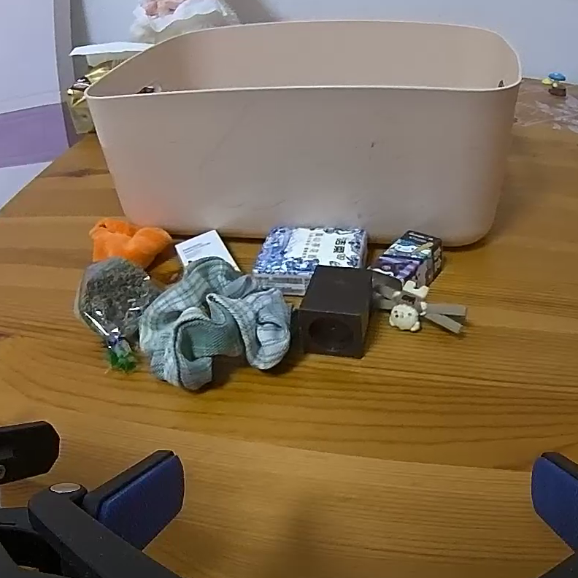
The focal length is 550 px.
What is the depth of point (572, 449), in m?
0.250
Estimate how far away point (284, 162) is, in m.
0.318
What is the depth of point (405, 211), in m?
0.338
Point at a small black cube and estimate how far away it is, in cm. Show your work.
Position in the image: (338, 301)
Endpoints: (329, 354), (340, 267)
Size in pixels = √((340 - 329)² + (354 - 267)²) = 88 px
True size ≈ 4.9 cm
Distance = focal length × true size / size in pixels = 550 × 4.9 / 88 = 30.6 cm
